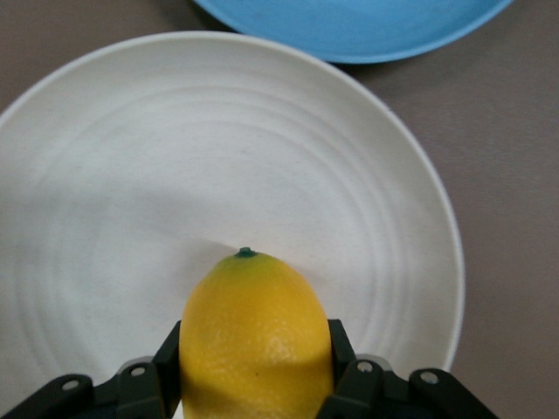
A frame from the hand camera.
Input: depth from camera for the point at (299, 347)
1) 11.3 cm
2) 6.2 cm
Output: 1
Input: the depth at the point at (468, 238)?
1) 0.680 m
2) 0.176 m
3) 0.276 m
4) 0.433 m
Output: 2
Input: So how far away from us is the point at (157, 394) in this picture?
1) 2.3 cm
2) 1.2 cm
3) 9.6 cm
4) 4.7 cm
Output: 3
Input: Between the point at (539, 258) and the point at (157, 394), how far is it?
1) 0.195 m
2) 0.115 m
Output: 1
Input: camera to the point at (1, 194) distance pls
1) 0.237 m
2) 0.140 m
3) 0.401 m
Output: 2
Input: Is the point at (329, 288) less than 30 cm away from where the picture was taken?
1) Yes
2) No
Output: 1
